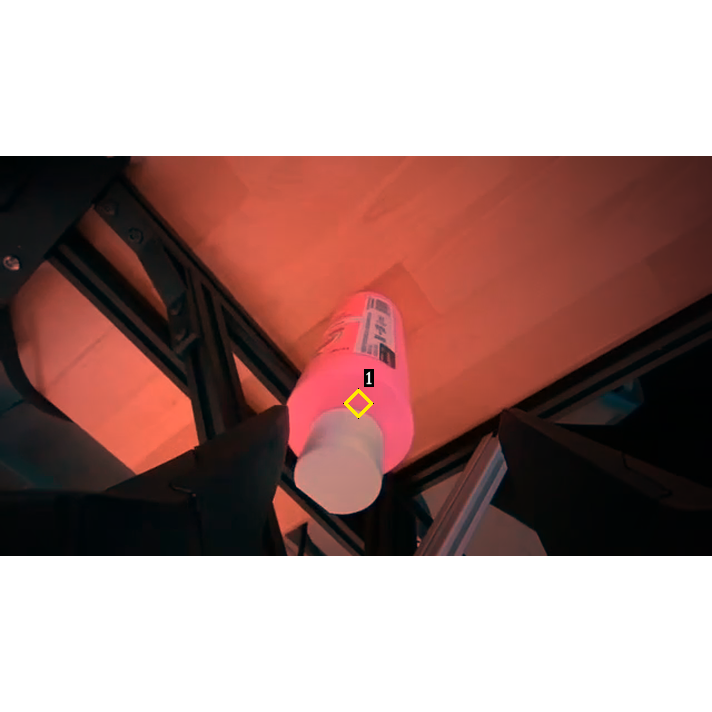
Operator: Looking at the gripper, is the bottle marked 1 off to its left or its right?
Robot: left
